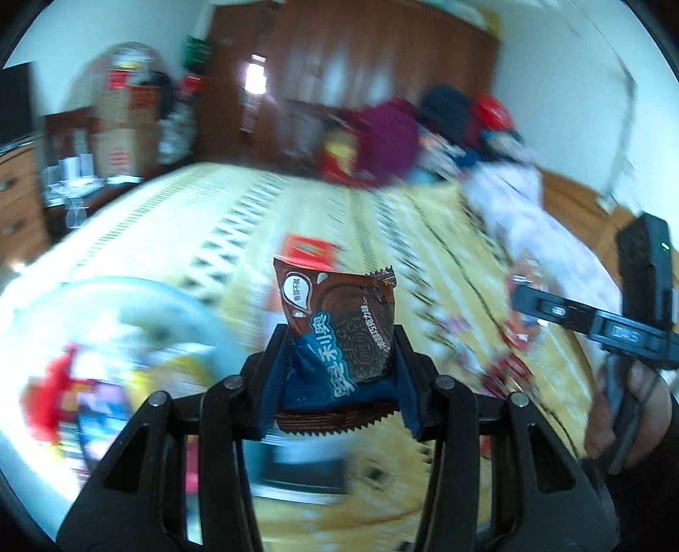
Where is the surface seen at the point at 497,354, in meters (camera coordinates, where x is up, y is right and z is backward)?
(-0.190, 0.365, -0.481)

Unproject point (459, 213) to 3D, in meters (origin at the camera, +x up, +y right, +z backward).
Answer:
(0.286, 0.634, -1.196)

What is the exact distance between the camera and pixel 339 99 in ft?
5.52

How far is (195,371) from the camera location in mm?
206

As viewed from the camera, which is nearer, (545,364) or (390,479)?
(390,479)

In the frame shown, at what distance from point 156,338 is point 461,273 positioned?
79.1 cm

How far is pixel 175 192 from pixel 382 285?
926 mm

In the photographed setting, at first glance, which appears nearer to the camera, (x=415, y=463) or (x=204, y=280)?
(x=415, y=463)

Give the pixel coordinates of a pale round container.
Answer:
(85, 361)

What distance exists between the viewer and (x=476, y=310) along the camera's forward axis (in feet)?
2.00

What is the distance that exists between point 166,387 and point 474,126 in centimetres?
192.1

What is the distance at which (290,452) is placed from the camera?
19.0 centimetres

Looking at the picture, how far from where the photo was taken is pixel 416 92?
161.6cm

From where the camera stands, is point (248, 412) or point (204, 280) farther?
point (204, 280)

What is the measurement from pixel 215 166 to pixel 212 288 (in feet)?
3.01

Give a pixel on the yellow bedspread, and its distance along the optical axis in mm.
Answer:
[255, 221], 723 mm

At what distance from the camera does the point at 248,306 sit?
45.1 cm

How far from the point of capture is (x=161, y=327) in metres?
0.26

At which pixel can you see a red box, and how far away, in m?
[310, 251], 0.375 m

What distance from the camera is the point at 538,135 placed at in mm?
1105
